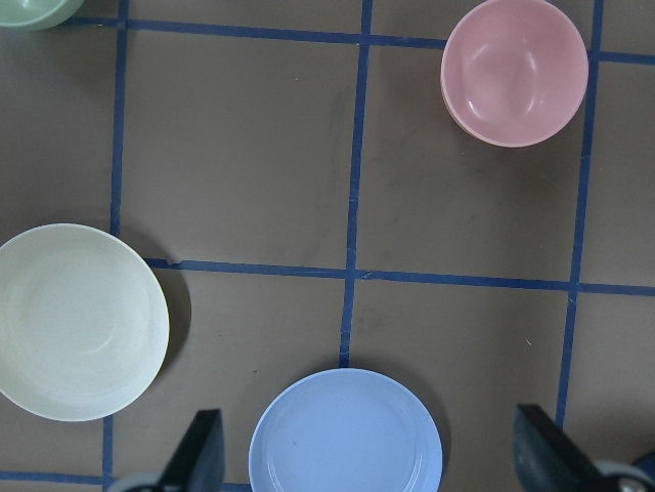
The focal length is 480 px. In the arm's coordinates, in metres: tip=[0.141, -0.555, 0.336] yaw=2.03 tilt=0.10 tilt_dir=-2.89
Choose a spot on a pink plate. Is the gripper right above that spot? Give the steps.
Pink plate: pixel (515, 69)
Where the gripper would land: (336, 297)
Error right in the picture ≈ 0.186 m
Error up in the picture ≈ 0.228 m
Picture right, in the arm's axes = (cos(yaw), sin(yaw)) = (cos(2.03), sin(2.03)) = (-0.443, 0.896)
Picture up, in the arm's axes = (-sin(yaw), cos(yaw)) = (-0.896, -0.443)
Move = error right · picture right + error up · picture up = 0.186 · (-0.443, 0.896) + 0.228 · (-0.896, -0.443) = (-0.287, 0.066) m
New position = tip + move = (0.141, -0.555) + (-0.287, 0.066) = (-0.146, -0.489) m
Distance to move = √((-0.287)² + 0.066²) = 0.294 m
Lined up (within 0.02 m)? 0.294 ≥ 0.02, so no
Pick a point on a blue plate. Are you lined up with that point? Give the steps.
Blue plate: pixel (346, 429)
Where the gripper would land: (336, 297)
Error right in the picture ≈ 0.007 m
Error up in the picture ≈ -0.143 m
Picture right, in the arm's axes = (cos(yaw), sin(yaw)) = (cos(2.03), sin(2.03)) = (-0.443, 0.896)
Picture up, in the arm's axes = (-sin(yaw), cos(yaw)) = (-0.896, -0.443)
Move = error right · picture right + error up · picture up = 0.007 · (-0.443, 0.896) + (-0.143) · (-0.896, -0.443) = (0.125, 0.070) m
New position = tip + move = (0.141, -0.555) + (0.125, 0.070) = (0.266, -0.485) m
Distance to move = √(0.125² + 0.070²) = 0.143 m
Lined up (within 0.02 m)? 0.143 ≥ 0.02, so no
